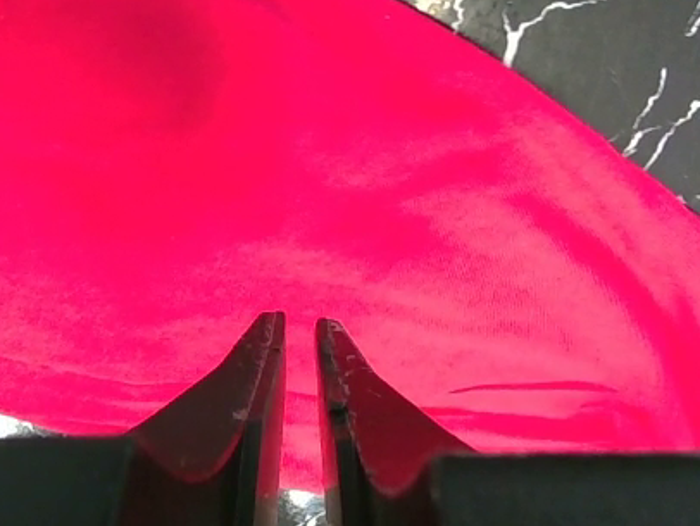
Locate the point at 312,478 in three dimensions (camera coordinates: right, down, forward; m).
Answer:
(-0.014, 0.082, 0.259)

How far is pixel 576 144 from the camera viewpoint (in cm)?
19.3

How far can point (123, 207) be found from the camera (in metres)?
0.161

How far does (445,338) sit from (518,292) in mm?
28

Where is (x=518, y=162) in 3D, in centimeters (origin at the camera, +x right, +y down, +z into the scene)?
(4.7, -2.8, 19.0)

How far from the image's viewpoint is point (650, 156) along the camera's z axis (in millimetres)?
222

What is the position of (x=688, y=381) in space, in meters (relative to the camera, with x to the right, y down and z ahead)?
(0.141, 0.049, 0.289)

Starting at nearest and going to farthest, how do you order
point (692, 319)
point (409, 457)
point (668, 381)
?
point (409, 457) < point (692, 319) < point (668, 381)

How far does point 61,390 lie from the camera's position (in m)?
0.188

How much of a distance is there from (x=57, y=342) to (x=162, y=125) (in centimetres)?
6.9

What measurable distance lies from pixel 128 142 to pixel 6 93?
2.8cm

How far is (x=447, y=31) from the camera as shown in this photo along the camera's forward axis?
16.5 cm

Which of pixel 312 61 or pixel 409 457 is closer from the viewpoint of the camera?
pixel 409 457

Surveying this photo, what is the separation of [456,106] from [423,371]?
0.103 metres

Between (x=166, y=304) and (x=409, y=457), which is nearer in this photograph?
(x=409, y=457)

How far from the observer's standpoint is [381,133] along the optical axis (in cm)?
17.2

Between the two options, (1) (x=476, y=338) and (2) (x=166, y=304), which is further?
(1) (x=476, y=338)

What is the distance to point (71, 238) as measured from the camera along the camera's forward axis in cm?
16.1

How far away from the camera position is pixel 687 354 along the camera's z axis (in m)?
0.276

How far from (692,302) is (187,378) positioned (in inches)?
7.31

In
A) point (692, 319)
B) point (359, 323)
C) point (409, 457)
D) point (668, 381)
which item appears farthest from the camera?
point (668, 381)

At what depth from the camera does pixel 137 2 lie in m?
0.130

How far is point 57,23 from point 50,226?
5.1 cm
